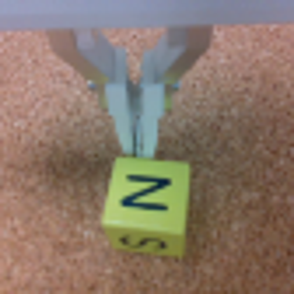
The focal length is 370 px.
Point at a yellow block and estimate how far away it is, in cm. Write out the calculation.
Location: (145, 208)
Edges: (108, 202), (188, 209)
Apparent span = sqrt((188 - 108)^2 + (209 - 202)^2) = 80 px
Physical span ≈ 3.3 cm
Distance from the camera = focal length * physical span / apparent span = 370 * 3.3 / 80 = 15.3 cm
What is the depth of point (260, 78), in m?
0.233
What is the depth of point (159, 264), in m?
0.175
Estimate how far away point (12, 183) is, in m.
0.204
